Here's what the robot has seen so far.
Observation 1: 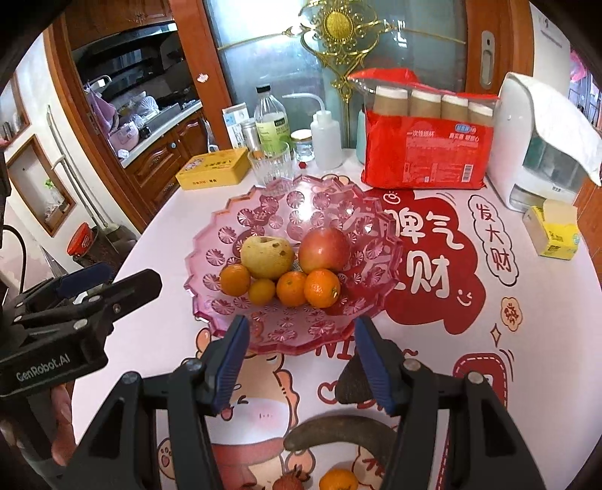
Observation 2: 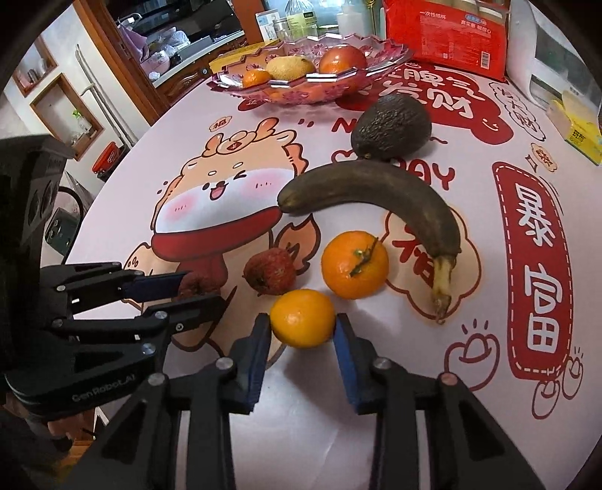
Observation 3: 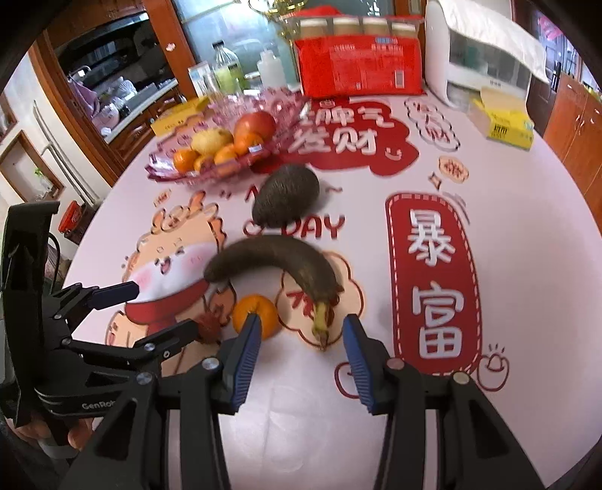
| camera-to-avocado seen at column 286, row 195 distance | 22 centimetres |
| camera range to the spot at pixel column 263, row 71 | 42 centimetres |
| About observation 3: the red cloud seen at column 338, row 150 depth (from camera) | 31 centimetres |
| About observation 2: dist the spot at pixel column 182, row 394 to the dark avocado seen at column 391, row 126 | 21 centimetres |
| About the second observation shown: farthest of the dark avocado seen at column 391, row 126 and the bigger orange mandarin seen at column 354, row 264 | the dark avocado |
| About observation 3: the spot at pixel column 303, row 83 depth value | 40 centimetres |
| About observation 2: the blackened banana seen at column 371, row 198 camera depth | 15 centimetres |
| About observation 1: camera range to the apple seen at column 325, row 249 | 27 centimetres |
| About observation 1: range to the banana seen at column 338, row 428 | 18 centimetres |
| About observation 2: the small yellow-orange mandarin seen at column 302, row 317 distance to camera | 11 centimetres |
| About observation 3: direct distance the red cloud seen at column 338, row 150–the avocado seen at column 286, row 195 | 15 centimetres |
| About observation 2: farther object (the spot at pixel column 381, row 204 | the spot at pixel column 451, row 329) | the spot at pixel column 381, row 204 |
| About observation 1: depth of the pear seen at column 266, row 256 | 28 centimetres |
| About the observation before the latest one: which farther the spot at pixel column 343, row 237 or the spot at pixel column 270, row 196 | the spot at pixel column 270, row 196 |
